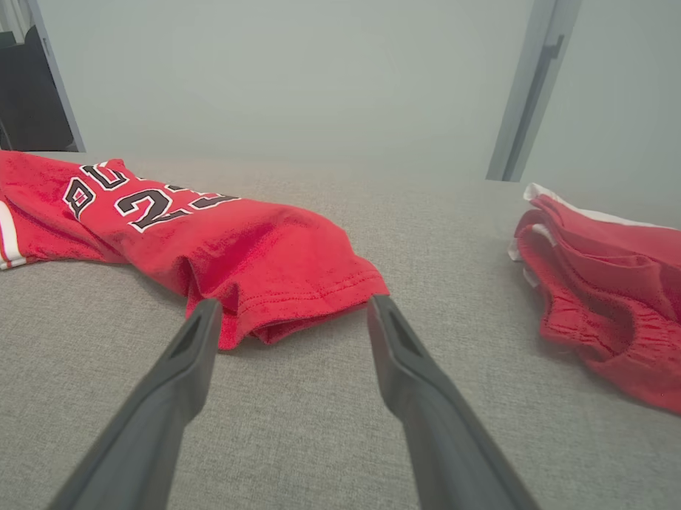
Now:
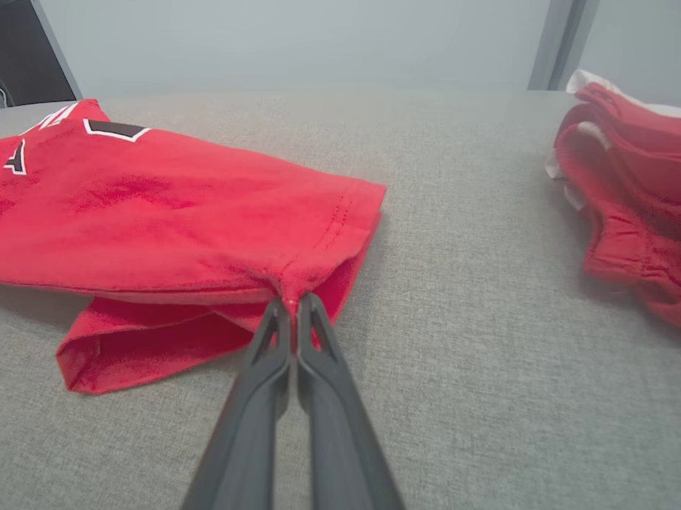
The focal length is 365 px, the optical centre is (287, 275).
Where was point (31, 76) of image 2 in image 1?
[26, 116]
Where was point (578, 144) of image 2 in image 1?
[532, 239]
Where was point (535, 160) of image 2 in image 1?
[500, 244]
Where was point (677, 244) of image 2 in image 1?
[604, 319]
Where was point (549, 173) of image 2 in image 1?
[511, 256]
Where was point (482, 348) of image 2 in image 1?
[469, 392]
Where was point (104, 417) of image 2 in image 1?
hidden
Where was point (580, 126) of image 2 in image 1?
[534, 226]
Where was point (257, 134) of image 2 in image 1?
hidden
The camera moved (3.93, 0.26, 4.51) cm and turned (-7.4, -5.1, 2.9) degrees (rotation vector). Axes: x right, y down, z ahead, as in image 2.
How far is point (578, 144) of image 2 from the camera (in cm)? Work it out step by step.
In image 1: (532, 239)
Lens distortion: too large to triangulate
Depth ≈ 18.1 cm
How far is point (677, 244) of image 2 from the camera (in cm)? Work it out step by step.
In image 1: (604, 319)
Lens distortion: too large to triangulate
Depth ≈ 13.9 cm
